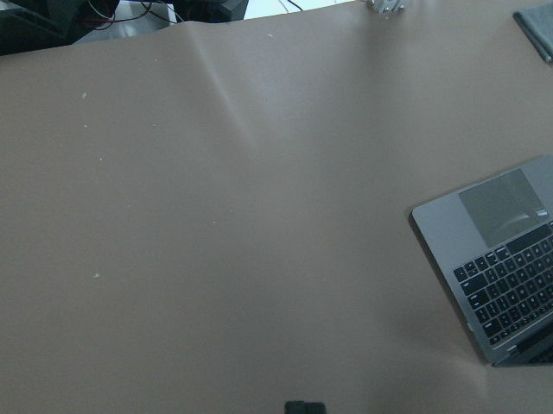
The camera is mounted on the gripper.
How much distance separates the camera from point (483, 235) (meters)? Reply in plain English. The camera's distance to point (483, 235) comes out to 0.551 m.
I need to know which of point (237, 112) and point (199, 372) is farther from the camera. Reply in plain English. Between point (237, 112) and point (199, 372), the greater distance from the camera belongs to point (237, 112).
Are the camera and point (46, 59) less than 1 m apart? yes
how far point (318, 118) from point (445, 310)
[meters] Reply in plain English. The 3D distance between point (318, 118) and point (445, 310) comes to 0.301 m.
